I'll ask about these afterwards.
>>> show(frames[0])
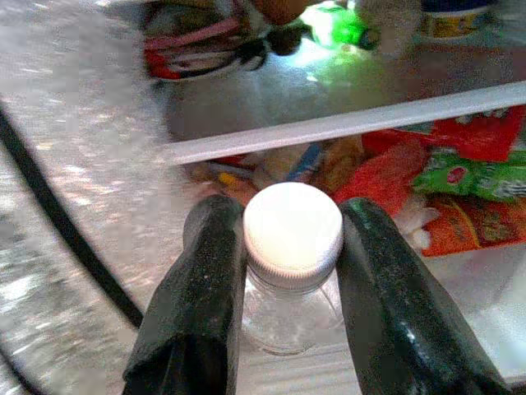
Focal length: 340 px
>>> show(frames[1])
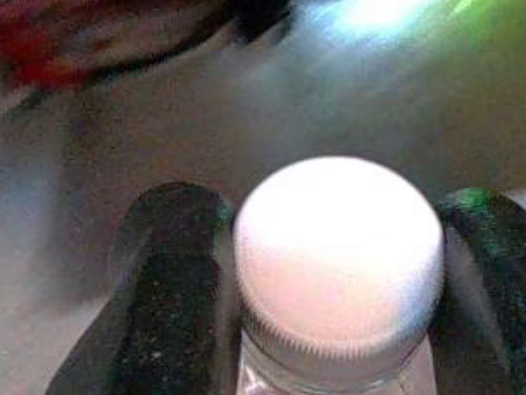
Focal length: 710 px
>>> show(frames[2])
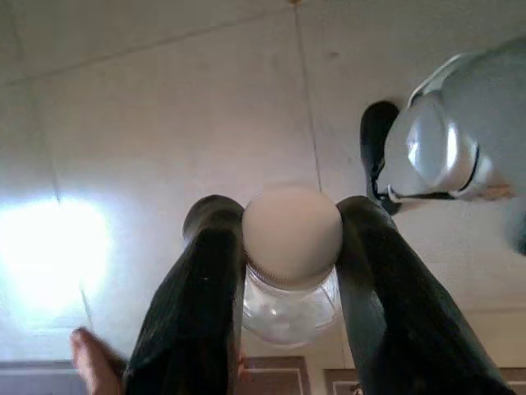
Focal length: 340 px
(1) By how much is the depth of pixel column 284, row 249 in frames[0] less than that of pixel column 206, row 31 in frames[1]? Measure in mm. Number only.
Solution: 284
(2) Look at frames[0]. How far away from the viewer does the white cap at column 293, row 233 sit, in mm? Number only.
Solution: 87
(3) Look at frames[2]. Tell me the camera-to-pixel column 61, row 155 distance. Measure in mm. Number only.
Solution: 709
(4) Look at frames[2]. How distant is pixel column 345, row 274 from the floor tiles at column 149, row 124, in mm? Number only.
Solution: 639
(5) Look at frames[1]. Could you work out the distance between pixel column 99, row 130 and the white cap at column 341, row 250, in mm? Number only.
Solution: 288
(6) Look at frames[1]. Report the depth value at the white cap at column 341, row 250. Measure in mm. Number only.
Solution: 88
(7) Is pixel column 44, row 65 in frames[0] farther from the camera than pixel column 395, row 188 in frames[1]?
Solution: Yes.
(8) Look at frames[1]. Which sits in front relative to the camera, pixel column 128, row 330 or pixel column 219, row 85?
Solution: pixel column 128, row 330
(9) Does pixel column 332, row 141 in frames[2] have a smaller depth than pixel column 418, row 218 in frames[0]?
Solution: No.
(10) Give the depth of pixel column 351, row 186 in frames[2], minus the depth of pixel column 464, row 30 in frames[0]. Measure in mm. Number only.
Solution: 168
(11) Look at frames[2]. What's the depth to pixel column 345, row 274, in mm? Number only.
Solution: 81
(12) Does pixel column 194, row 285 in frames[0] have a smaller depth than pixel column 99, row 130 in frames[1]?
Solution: Yes.
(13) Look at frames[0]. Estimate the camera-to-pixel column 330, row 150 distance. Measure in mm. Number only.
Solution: 388
